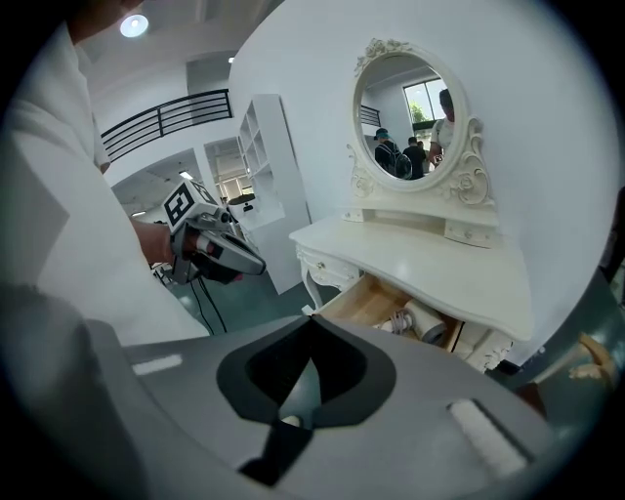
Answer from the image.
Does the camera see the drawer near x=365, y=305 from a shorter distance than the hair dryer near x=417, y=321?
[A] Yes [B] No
[B]
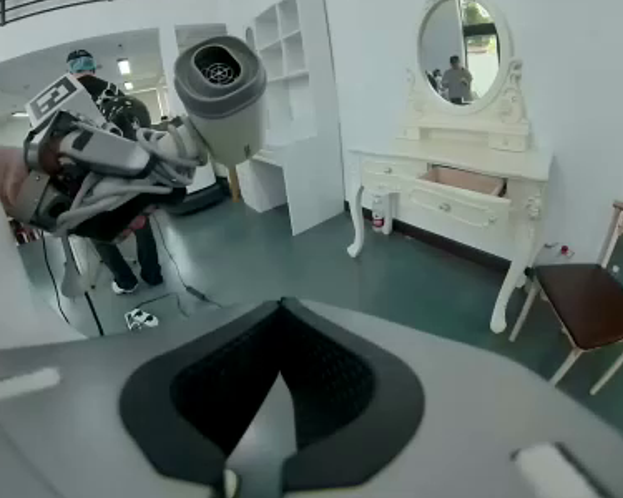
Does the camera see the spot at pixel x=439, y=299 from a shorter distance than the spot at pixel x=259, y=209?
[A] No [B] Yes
[B]
